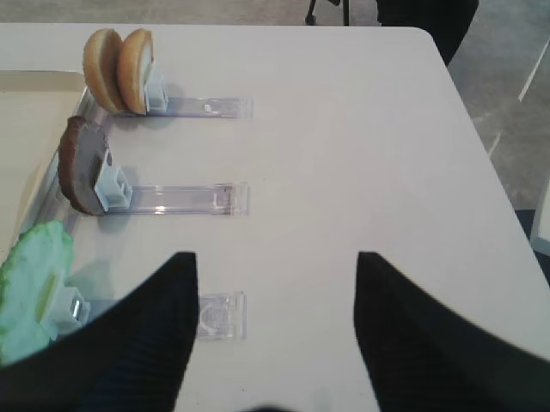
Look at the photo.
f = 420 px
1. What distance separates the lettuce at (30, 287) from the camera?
Approximately 0.284 metres.
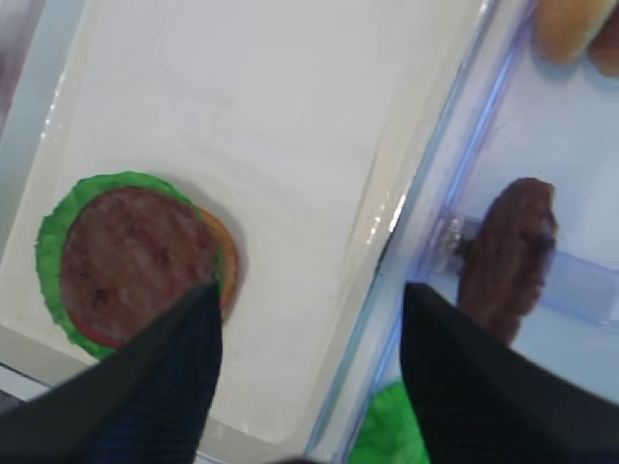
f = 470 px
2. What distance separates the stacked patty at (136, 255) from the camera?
Approximately 0.274 metres.
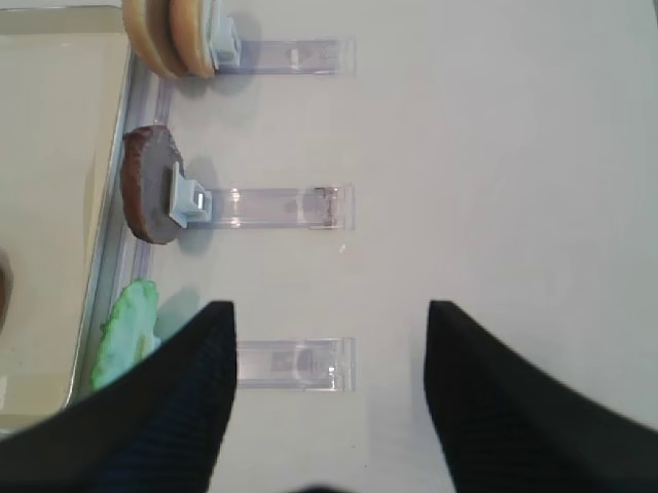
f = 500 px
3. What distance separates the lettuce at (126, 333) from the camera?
Approximately 0.317 metres.
